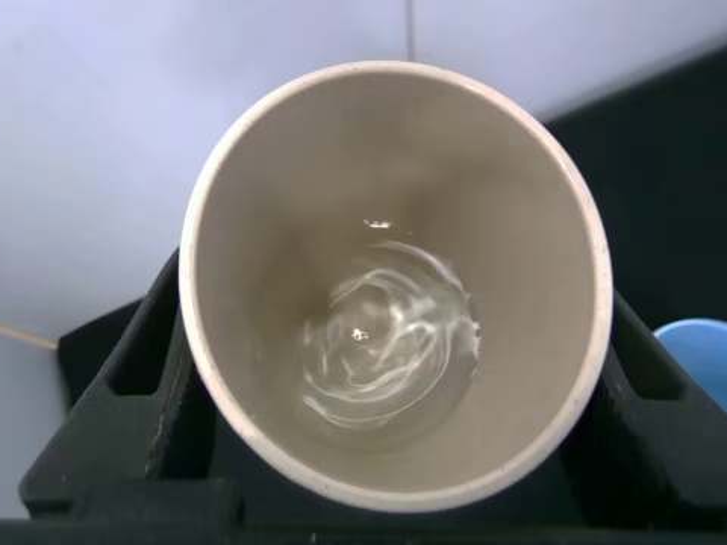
how far away is the spot at pixel x=90, y=436 from the camera in this shot
Report lengths in cm. Roughly is fine. Leave out the unit. Answer: 7
At what distance from the camera does the spot at pixel x=695, y=158 appear (cm)? Roughly is fine. Leave out the unit. Answer: 45
What distance separates the spot at pixel x=708, y=29 from the camera (cm)? Roughly is fine. Leave out the unit. Answer: 48
camera to the spot at pixel x=100, y=32 distance pls
Report lengths in cm. Roughly is fine. Leave out the unit. Answer: 26
Can you tell me whether the spot at pixel x=515, y=76 or the spot at pixel x=258, y=26 is closer to the camera? Answer: spot at pixel x=258, y=26
Depth to the spot at pixel x=31, y=102, please. Report lengths in cm. Roughly is fine. Leave out the unit. Answer: 28
